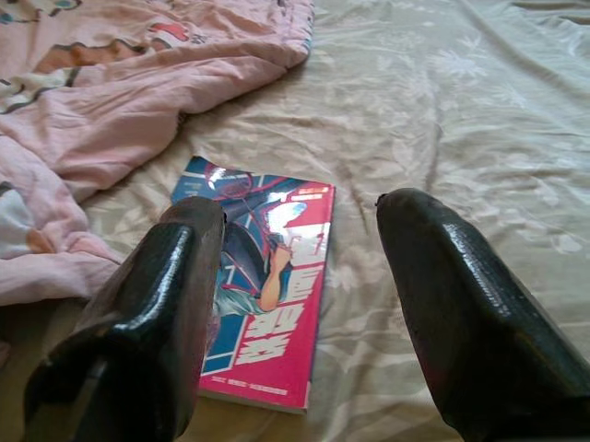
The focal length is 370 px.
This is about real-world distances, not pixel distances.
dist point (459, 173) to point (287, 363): 28 centimetres.
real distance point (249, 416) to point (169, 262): 20 centimetres.
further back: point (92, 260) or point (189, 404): Point (92, 260).
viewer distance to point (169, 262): 6 centimetres.
